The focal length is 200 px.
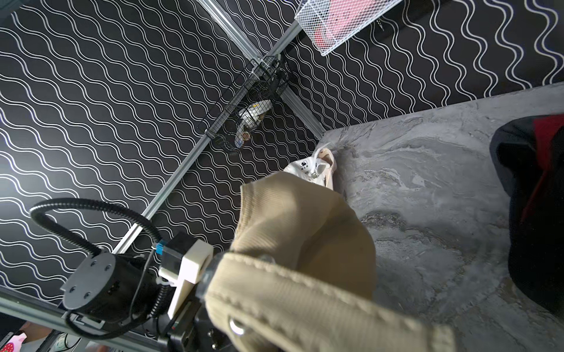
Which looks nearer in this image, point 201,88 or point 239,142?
point 239,142

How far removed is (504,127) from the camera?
316mm

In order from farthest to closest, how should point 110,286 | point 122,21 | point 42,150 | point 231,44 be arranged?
point 231,44
point 122,21
point 42,150
point 110,286

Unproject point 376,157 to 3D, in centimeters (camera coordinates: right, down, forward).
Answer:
(31.1, -4.3, 59.4)

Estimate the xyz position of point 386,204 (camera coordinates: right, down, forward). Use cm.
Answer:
(27.3, 7.2, 47.6)

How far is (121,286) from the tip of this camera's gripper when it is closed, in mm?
226

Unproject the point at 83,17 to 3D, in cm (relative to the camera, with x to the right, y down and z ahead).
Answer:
(-56.9, -43.4, 58.8)

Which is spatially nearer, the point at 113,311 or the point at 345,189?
the point at 113,311

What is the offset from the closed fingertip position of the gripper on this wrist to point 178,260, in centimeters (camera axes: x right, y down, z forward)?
(-10.6, 4.0, 12.3)

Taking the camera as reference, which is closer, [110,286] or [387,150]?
[110,286]

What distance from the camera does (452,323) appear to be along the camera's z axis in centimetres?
28.3

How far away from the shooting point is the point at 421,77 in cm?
52.6

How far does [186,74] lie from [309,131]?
23.30 inches

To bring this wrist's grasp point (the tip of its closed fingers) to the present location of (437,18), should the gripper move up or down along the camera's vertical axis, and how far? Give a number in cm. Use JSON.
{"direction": "up", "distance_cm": 35.4}

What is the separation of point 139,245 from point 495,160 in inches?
35.65

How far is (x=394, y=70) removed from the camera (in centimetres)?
55.6

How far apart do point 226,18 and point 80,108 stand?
57.4 centimetres

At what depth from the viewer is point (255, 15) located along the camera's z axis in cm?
68.7

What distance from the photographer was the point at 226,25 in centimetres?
77.0

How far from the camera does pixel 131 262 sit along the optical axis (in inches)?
9.61

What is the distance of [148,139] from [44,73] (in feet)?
0.97

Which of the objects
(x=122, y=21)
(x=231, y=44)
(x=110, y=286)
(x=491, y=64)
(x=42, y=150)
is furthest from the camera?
(x=231, y=44)

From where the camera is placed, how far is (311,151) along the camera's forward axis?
3.328ft

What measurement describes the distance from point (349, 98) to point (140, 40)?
0.75 m

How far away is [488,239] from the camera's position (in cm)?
30.7

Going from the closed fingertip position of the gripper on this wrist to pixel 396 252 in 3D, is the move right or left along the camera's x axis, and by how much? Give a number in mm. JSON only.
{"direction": "right", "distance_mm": 246}

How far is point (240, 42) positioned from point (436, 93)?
2.283ft
